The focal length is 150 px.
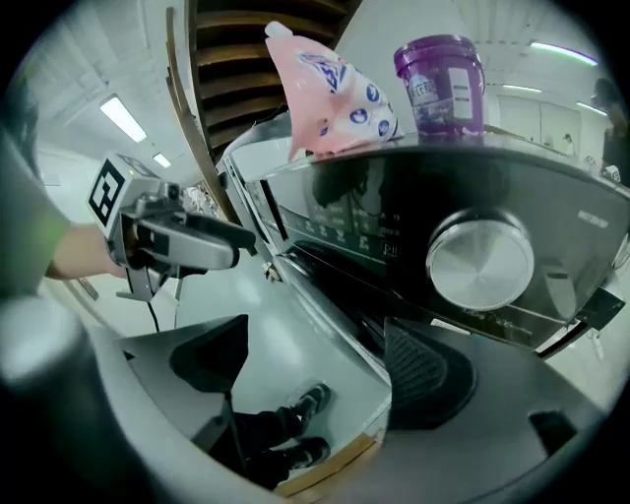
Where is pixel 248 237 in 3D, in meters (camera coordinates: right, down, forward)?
(-0.088, -0.015, 0.186)

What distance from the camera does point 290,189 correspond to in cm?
18.3

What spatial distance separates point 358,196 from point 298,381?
89.4 centimetres

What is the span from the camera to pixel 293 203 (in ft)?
0.64

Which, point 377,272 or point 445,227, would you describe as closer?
point 445,227

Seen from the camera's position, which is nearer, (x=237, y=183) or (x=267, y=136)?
(x=267, y=136)

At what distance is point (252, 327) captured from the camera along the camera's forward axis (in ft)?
3.19

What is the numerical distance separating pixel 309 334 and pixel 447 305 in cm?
89.0

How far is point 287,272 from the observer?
0.27 meters

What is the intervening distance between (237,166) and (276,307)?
960 millimetres

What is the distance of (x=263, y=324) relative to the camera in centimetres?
97.4

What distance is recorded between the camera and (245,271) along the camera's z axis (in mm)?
1591

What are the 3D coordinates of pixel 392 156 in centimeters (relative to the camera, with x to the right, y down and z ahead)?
(4.6, -5.6, 7.6)

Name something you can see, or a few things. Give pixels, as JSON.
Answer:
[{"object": "big silver knob", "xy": [479, 261]}]

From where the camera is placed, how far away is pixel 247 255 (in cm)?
187.6

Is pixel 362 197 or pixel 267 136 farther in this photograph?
pixel 267 136

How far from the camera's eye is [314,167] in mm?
129

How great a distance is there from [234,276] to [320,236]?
1716 mm
